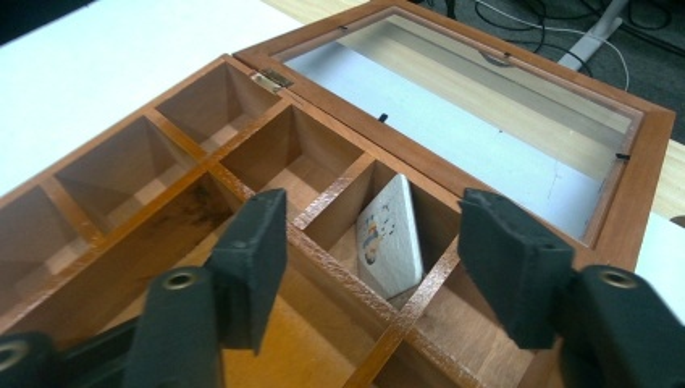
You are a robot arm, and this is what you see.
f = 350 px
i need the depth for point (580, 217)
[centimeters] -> 21.7
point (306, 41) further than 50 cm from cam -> No.
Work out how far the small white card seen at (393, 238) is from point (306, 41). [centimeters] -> 17.7
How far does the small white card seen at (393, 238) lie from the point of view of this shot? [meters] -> 0.170
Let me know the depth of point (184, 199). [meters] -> 0.185
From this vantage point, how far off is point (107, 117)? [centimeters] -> 27.8
